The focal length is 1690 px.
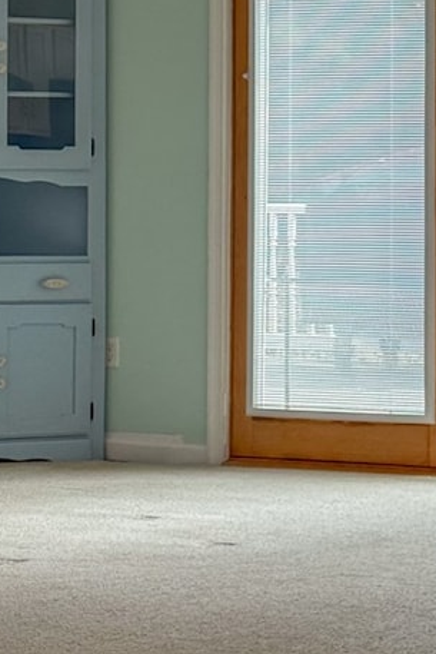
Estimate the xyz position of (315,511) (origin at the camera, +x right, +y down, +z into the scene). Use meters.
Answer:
(0.31, 0.59, 5.45)

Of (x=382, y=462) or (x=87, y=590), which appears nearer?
(x=87, y=590)

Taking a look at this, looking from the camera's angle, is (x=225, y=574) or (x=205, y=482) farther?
(x=205, y=482)

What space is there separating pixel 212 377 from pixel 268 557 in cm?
195

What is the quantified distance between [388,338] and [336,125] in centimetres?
83

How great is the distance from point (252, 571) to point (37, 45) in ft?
8.96

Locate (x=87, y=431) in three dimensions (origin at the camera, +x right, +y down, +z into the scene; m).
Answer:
(-0.50, 0.40, 6.60)

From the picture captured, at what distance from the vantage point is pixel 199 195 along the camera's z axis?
6.55 m

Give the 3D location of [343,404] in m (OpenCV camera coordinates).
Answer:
(0.48, 0.29, 6.45)

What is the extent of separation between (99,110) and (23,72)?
33cm

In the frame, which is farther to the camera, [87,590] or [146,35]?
[146,35]

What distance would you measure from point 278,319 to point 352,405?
0.44 meters

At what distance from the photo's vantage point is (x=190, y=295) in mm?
6589

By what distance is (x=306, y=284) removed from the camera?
21.3ft

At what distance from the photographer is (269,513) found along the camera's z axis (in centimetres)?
540

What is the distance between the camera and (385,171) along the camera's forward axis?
250 inches

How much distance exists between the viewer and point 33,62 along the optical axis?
21.1 feet

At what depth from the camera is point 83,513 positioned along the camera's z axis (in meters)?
5.39

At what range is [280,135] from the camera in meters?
6.49

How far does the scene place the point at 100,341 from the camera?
660 cm

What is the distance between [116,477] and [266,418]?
0.71m
